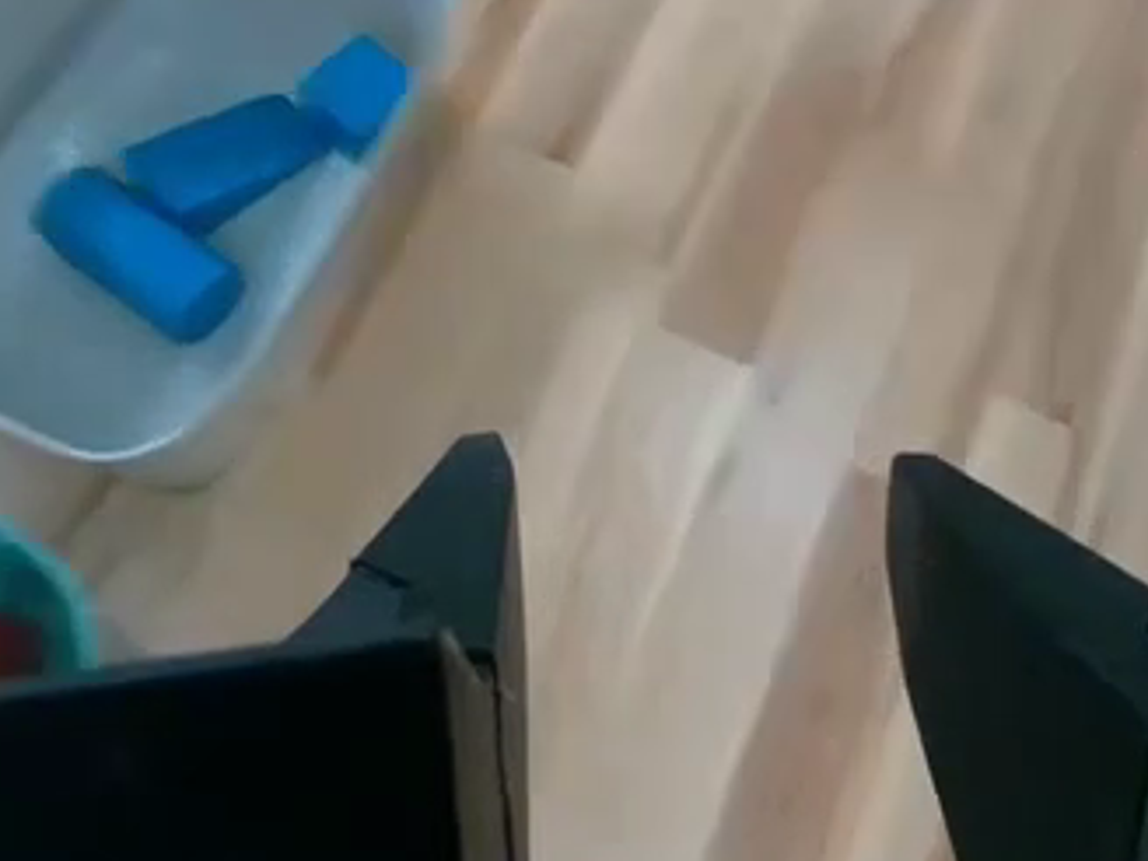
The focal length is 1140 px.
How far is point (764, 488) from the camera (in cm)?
40.0
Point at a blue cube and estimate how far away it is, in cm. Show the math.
Pixel: (355, 89)
Edges: (322, 128), (394, 57)
Size in the image = sqrt((394 - 322)^2 + (128 - 57)^2) = 101 px
Real size ≈ 3.5 cm
Depth = focal length * real size / size in the image = 1140 * 3.5 / 101 = 39.5 cm
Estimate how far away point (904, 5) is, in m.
0.48
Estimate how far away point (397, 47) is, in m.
0.41
